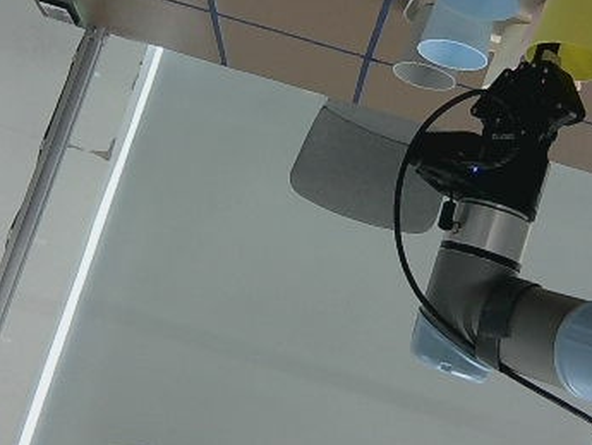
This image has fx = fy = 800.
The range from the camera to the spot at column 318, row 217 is 2540 mm.
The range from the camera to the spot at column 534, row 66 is 726 mm.
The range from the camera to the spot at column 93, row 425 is 2458 mm.
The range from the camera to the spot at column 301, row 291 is 2513 mm.
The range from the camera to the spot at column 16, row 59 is 2557 mm.
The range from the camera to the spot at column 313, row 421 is 2463 mm.
